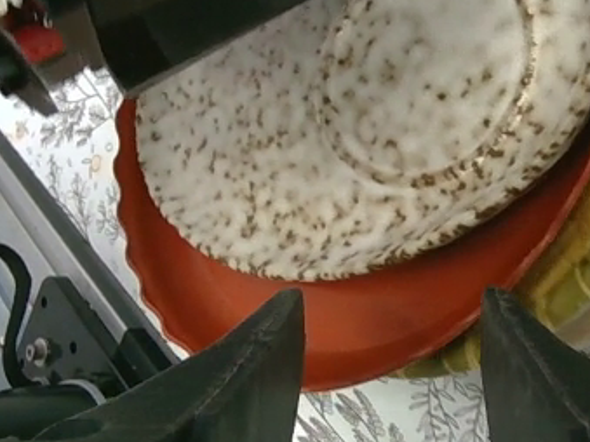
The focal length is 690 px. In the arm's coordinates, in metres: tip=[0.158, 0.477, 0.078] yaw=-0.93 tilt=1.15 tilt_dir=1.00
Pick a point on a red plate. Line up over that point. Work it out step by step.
Red plate: at (375, 322)
Where the gripper would land: (452, 307)
Error right in the image ≈ -0.025 m
Error up in the image ≈ -0.004 m
Image right, in the arm's axes = (cos(yaw), sin(yaw)) = (cos(-0.93), sin(-0.93)) = (0.598, -0.802)
Image up, in the arm's axes = (-sin(yaw), cos(yaw)) = (0.802, 0.598)
Move = error right × image right + error up × image up = -0.025 × (0.598, -0.802) + (-0.004) × (0.802, 0.598) = (-0.018, 0.018) m
New position = tip + move = (0.158, 0.477) + (-0.018, 0.018) = (0.140, 0.495) m
Length of the move = √((-0.018)² + 0.018²) = 0.025 m
Lined up to begin with (within 0.02 m)? 0.025 ≥ 0.02, so no
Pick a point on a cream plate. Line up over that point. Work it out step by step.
Cream plate: at (380, 119)
Where the gripper would land: (452, 307)
Error right in the image ≈ -0.022 m
Error up in the image ≈ 0.051 m
Image right, in the arm's axes = (cos(yaw), sin(yaw)) = (cos(-0.93), sin(-0.93)) = (0.598, -0.802)
Image up, in the arm's axes = (-sin(yaw), cos(yaw)) = (0.802, 0.598)
Move = error right × image right + error up × image up = -0.022 × (0.598, -0.802) + 0.051 × (0.802, 0.598) = (0.028, 0.048) m
New position = tip + move = (0.158, 0.477) + (0.028, 0.048) = (0.186, 0.525) m
Length of the move = √(0.028² + 0.048²) = 0.056 m
Lined up to begin with (within 0.02 m)? 0.056 ≥ 0.02, so no
